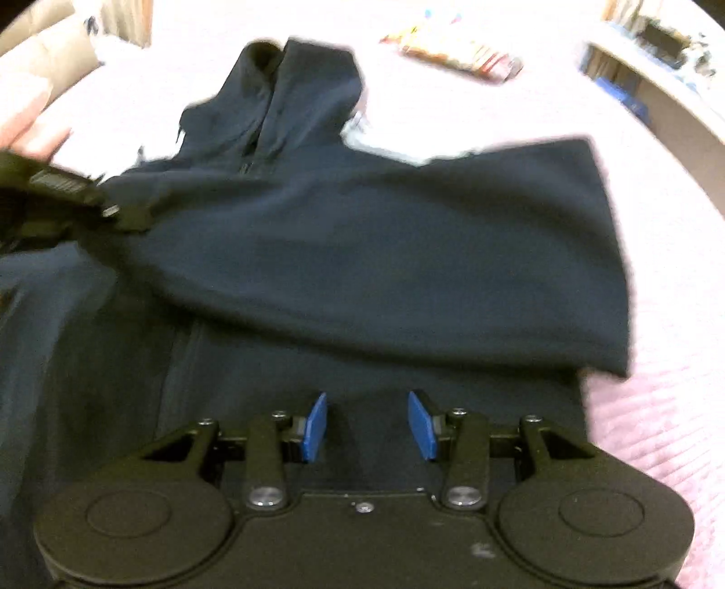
point-to-point distance point <545, 340>–the jacket @ <363, 254> ... 10.7 cm.
point-to-point distance point <444, 60>–point <236, 40> ... 63.5 cm.
point-to-point distance point <549, 298>–point <432, 93> ... 44.2 cm.
point-to-point distance point <393, 115>–point <468, 71> ... 27.2 cm.
the jacket @ <363, 254> observed depth ... 18.0 cm.
closer one (point <549, 298>, point <393, 115>) ... Point <549, 298>.
farther target (point <236, 40>, point <444, 60>) ... Point <236, 40>.
point <545, 340> range from camera ... 15.5 cm.
